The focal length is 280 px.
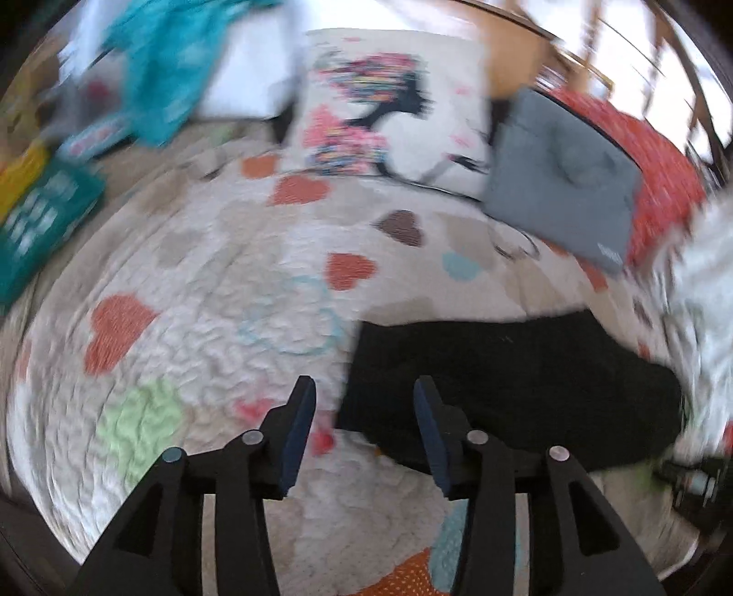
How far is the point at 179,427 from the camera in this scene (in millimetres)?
160

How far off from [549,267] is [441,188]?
23.2 centimetres

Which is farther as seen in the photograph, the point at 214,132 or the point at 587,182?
the point at 214,132

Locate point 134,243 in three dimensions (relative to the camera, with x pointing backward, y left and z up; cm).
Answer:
(-25.0, 28.0, 8.0)

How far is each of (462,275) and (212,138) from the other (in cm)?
53.2

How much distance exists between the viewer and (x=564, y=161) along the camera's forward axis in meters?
0.375

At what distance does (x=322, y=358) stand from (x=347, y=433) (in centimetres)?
6.9

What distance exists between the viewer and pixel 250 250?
0.300 m

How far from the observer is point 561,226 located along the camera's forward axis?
424mm

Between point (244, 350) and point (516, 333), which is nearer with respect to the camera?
point (244, 350)

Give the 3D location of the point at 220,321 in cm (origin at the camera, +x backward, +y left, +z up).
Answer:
(-23.4, 13.2, -1.2)

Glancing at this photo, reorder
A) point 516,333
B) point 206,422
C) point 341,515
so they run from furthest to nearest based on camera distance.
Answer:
point 516,333
point 206,422
point 341,515

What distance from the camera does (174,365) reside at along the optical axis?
7.62 inches

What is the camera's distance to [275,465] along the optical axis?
67 millimetres

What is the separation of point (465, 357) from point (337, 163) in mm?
360

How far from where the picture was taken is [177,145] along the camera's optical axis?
0.365 m

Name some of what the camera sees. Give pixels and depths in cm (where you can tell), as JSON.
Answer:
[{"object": "white pillow", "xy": [247, 72]}, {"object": "cushion", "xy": [390, 105], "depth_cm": 36.9}, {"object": "teal cloth", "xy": [174, 65]}]

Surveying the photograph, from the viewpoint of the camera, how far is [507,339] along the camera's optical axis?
0.265m
